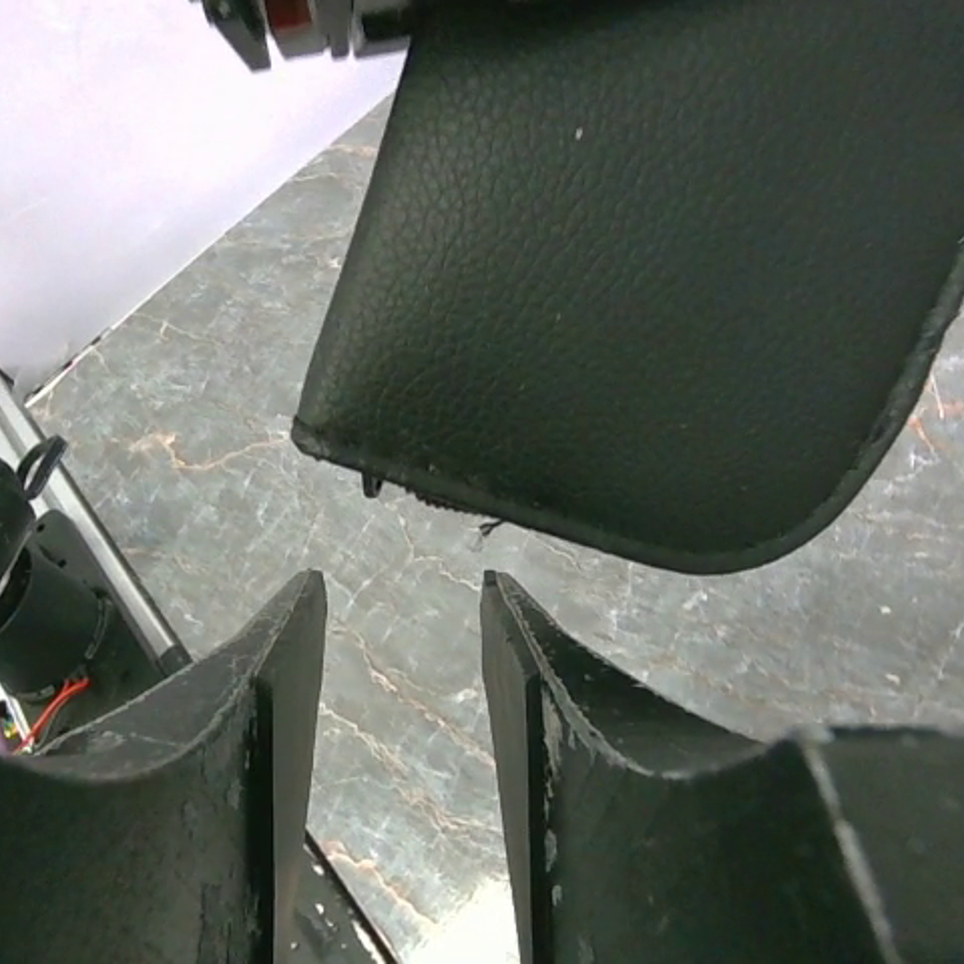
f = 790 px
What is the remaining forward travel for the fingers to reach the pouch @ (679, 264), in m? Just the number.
0.015
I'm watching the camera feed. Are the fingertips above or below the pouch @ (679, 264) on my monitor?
below
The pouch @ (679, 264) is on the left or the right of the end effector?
right
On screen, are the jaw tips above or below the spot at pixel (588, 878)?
above
